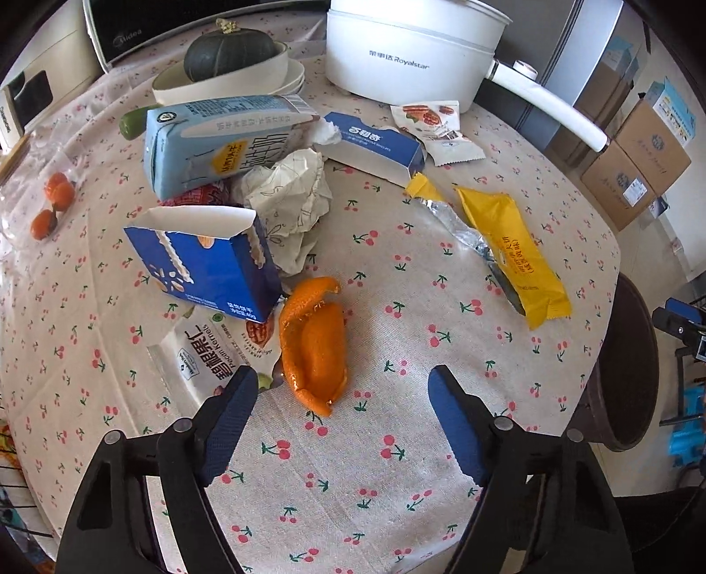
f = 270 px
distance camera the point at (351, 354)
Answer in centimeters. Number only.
16

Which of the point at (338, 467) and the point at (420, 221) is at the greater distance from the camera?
point at (420, 221)

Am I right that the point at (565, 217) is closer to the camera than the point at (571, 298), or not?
no

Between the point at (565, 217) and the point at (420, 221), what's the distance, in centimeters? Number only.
21

